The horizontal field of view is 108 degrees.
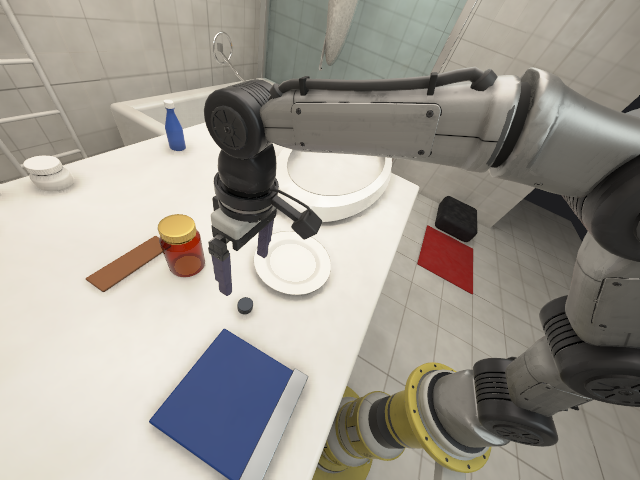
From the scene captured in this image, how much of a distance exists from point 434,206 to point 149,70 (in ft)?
9.55

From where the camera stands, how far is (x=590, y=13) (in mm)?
1575

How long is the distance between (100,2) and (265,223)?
207.4cm

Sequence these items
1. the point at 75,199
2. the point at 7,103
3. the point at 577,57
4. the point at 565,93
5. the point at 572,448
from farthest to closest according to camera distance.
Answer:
the point at 577,57 → the point at 572,448 → the point at 7,103 → the point at 75,199 → the point at 565,93

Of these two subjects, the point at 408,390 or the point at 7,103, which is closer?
the point at 408,390

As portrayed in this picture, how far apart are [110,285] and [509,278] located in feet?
9.20

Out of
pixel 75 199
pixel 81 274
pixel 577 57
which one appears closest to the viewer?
pixel 81 274

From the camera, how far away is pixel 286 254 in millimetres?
617

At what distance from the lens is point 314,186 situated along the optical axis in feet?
2.78

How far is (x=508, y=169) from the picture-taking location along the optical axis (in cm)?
14.7

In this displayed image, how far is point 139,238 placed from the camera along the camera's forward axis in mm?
546

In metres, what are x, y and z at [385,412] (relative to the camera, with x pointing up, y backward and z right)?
(-0.430, -0.580, 0.163)

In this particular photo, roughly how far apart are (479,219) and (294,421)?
3.01 metres

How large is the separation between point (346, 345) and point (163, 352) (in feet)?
1.14

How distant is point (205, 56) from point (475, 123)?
2689 mm

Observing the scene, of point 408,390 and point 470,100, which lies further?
point 408,390

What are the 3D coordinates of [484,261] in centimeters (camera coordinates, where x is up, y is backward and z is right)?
(-20.9, -226.0, 159.8)

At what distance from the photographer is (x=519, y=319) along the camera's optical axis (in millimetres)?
1873

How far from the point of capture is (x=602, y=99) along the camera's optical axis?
1766mm

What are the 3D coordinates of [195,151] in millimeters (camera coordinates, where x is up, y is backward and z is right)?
(312, -820, -439)

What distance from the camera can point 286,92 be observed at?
0.18m

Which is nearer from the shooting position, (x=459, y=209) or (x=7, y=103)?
(x=7, y=103)

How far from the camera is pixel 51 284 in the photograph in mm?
439
